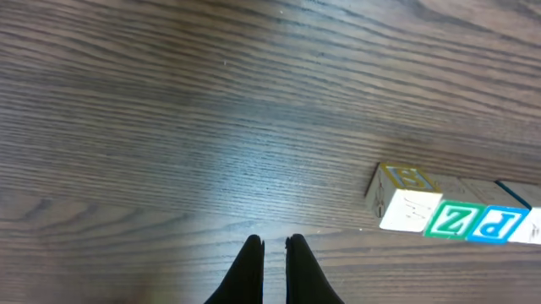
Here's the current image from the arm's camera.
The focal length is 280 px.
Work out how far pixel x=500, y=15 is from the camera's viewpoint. Looks like 139 millimetres.
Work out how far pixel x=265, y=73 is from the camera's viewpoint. Looks like 149 millimetres.
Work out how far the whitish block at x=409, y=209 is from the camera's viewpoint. Looks like 162 millimetres.
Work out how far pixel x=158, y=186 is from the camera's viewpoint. Looks like 183 millimetres.
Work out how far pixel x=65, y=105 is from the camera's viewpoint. Looks like 152 millimetres.
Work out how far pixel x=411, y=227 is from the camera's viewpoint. Looks like 169 millimetres.
